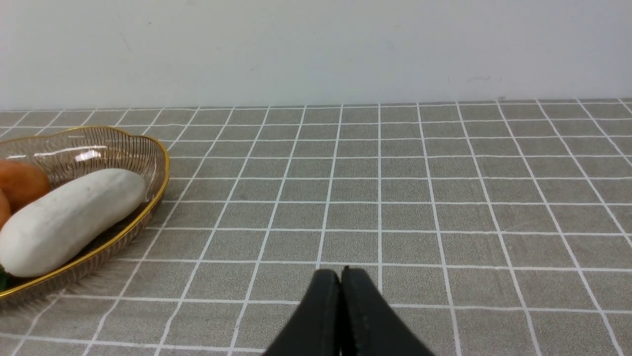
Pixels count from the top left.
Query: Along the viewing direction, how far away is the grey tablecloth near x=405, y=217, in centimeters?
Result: Approx. 38.7 cm
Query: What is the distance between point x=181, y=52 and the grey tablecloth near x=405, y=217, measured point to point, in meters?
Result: Approx. 0.364 m
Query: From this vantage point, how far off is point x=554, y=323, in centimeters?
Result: Approx. 29.1 cm
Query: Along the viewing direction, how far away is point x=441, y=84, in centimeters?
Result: Approx. 55.8 cm
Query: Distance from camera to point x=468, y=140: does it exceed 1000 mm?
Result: Nope
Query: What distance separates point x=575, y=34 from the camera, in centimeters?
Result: Approx. 50.7 cm
